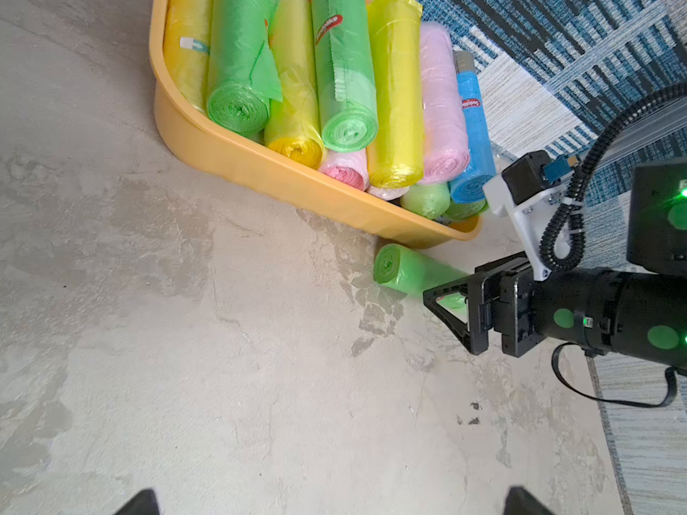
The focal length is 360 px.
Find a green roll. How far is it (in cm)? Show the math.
Position in the image: (345, 75)
Endpoints: (316, 73), (372, 69)
Size in the image = sqrt((372 - 316)^2 + (73 - 69)^2) = 56 px
Real size ≈ 4.0 cm
Depth = focal length * real size / size in the image = 360 * 4.0 / 56 = 25.7 cm
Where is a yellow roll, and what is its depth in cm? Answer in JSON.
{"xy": [292, 126], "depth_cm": 25.2}
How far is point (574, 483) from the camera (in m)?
0.503
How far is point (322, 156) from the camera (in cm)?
26.6
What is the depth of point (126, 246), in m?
0.247
